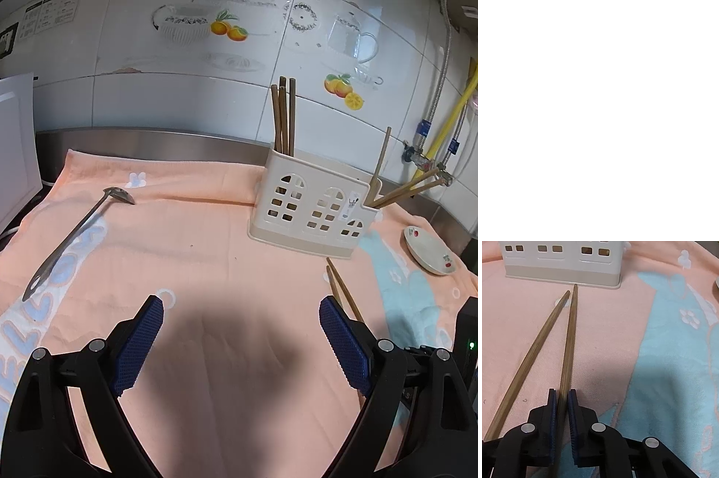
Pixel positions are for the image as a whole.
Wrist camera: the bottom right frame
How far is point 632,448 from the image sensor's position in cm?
7.6

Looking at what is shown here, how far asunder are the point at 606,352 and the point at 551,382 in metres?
0.06

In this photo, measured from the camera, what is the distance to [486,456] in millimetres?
56

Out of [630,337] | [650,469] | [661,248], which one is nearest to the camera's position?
[650,469]

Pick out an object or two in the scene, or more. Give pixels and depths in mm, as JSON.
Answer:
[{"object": "cream utensil holder", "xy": [560, 243], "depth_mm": 185}]

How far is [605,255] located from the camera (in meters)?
0.20

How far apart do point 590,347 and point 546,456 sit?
0.11 meters

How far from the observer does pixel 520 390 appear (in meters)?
0.12

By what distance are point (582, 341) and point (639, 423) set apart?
91mm

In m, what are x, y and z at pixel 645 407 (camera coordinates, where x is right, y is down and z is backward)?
(0.037, 0.038, -0.132)

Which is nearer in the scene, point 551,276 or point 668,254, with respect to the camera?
point 551,276

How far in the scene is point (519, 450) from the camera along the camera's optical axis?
0.06 meters

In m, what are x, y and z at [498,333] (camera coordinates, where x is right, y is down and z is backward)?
(-0.106, -0.028, -0.159)

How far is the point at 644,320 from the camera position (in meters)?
0.20

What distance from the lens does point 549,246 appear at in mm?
189

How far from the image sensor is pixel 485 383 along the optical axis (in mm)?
123

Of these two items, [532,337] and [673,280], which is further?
[673,280]

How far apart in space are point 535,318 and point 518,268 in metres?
0.12
